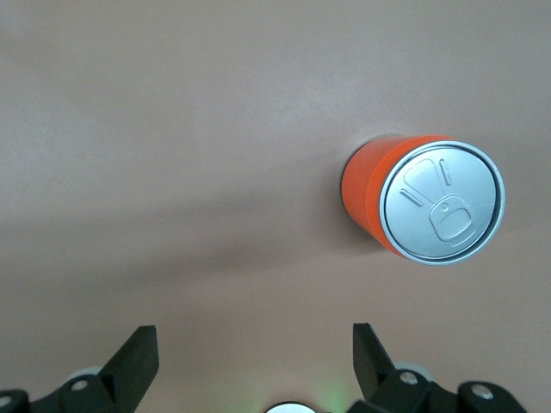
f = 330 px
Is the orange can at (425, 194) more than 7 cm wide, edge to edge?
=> Yes
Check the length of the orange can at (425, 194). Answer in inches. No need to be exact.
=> ~9 in
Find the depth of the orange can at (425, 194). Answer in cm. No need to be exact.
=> ~43 cm
